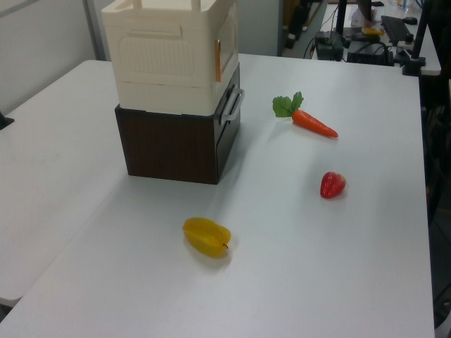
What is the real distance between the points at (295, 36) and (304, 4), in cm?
7.5
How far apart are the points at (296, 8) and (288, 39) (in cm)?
7.7
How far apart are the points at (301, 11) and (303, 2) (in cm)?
3.4
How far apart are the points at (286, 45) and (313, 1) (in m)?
0.119
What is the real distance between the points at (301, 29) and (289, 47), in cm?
9.7
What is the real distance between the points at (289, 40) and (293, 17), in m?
0.059
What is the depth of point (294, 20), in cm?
102.5
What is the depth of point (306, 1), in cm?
102.8
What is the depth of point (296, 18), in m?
1.022
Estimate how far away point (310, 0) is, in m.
1.026
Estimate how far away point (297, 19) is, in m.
1.021
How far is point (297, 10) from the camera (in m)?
1.016
